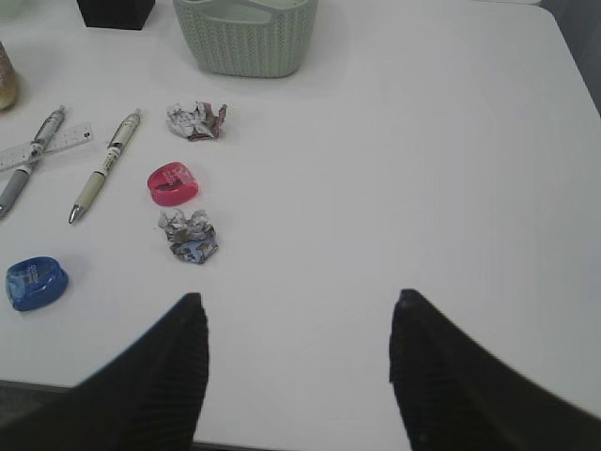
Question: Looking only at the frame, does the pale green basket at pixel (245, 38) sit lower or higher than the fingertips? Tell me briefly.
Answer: In the frame, the pale green basket at pixel (245, 38) appears higher than the fingertips.

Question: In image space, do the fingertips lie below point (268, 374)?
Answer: No.

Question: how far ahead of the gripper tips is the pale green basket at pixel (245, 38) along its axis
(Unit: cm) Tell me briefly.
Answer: About 41.0 cm, forward only.

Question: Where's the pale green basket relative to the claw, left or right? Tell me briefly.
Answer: That's left.

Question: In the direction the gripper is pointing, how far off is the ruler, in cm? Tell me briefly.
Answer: 32.6 cm ahead.

